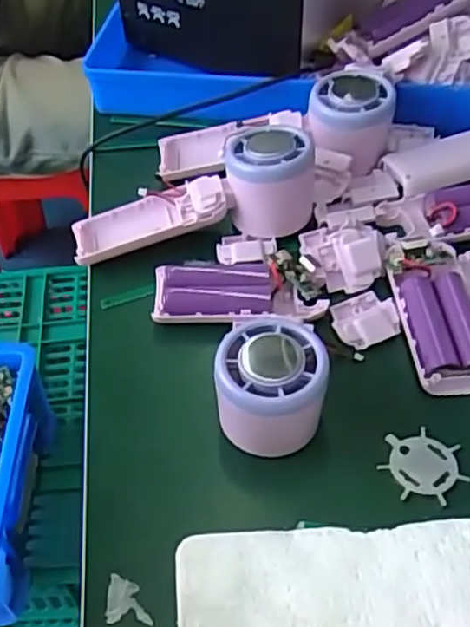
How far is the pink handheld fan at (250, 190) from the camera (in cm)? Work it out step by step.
Opposite edges: (72, 227), (315, 190)
True span ≈ 16.8 cm
Apparent span = √((315 - 72)² + (227 - 190)²) = 246 px
Focal length ≈ 670 px
Depth = focal length · true span / apparent span = 670 · 16.8 / 246 = 45.8 cm
